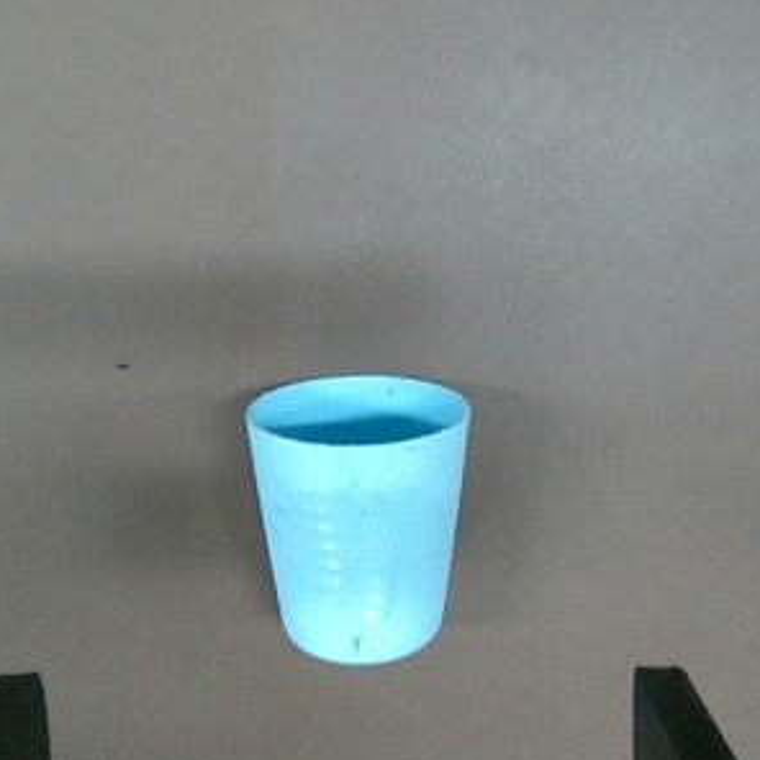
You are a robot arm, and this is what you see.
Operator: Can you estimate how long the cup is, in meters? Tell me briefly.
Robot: Estimated 0.098m.
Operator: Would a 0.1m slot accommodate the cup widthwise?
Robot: yes
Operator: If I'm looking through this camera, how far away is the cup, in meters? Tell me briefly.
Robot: 0.300m, roughly.
